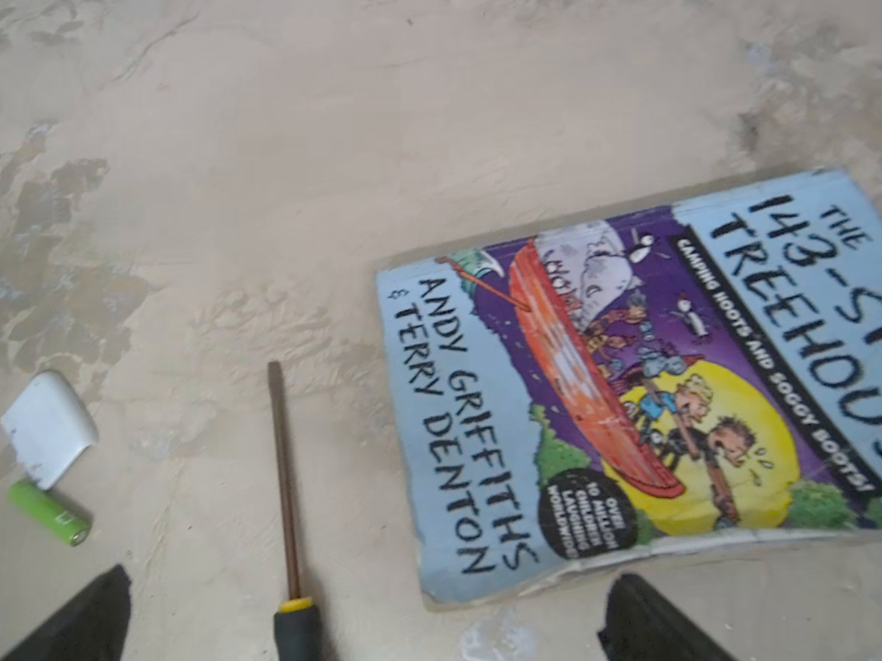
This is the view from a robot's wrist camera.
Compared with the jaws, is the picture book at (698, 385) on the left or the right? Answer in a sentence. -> Relative to the end effector, the picture book at (698, 385) falls on the right.
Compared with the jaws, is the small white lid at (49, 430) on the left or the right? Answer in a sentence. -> Relative to the end effector, the small white lid at (49, 430) falls on the left.
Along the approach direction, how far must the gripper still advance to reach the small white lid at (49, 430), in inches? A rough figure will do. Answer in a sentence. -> The forward offset of the small white lid at (49, 430) from the gripper's fingertips along the tool axis is 5 in.
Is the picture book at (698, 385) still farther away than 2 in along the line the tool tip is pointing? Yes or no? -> Yes.
